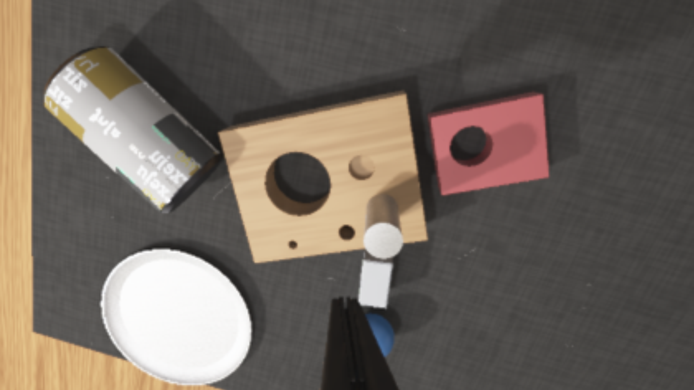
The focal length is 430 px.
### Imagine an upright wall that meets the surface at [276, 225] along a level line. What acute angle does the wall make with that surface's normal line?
0°

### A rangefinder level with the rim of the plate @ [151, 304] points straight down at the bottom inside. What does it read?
0.8 cm

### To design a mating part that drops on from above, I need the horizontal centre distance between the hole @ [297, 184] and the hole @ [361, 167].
5.1 cm

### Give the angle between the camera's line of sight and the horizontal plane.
72°

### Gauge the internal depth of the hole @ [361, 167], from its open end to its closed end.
0.7 cm

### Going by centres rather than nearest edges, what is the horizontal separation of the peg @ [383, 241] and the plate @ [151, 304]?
23.3 cm

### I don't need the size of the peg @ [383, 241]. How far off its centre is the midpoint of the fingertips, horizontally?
3.0 cm

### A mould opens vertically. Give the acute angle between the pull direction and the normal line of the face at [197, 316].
0°

